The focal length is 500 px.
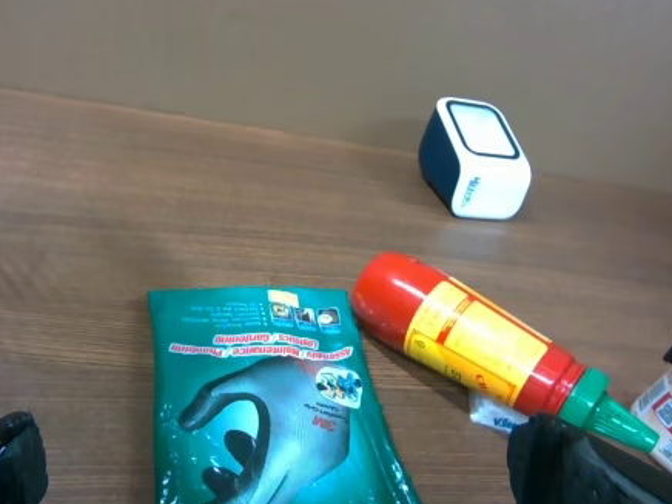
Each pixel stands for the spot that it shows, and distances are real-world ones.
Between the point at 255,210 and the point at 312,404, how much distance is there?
227 mm

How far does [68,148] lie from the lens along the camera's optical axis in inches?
18.01

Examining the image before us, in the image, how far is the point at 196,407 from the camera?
0.253m

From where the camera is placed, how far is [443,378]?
34.6 cm

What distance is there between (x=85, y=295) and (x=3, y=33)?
36.3 centimetres

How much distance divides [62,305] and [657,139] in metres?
0.761

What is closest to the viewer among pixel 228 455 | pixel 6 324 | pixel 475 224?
pixel 228 455

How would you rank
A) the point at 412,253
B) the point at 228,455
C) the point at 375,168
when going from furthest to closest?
the point at 375,168 → the point at 412,253 → the point at 228,455

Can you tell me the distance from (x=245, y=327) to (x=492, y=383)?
0.150m

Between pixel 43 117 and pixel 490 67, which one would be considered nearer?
pixel 43 117

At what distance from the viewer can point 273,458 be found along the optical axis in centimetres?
24.2

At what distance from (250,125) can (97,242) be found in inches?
11.47

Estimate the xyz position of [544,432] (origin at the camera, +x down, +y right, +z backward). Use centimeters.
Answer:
(3.3, 3.7, -9.3)

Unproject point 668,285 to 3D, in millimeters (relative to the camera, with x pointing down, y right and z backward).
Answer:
(35, 340, -547)

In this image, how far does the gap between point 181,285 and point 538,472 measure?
0.296m

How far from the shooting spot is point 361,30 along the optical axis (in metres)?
0.563

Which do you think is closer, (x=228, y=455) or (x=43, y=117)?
(x=228, y=455)

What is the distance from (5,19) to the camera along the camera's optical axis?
48.8 centimetres

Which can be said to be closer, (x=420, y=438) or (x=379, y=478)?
(x=379, y=478)

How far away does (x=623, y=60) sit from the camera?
64.2cm

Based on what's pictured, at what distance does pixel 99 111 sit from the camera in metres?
0.533

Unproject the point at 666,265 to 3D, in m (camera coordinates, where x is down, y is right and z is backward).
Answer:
(0.016, 0.363, -0.587)

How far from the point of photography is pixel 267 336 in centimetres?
30.9
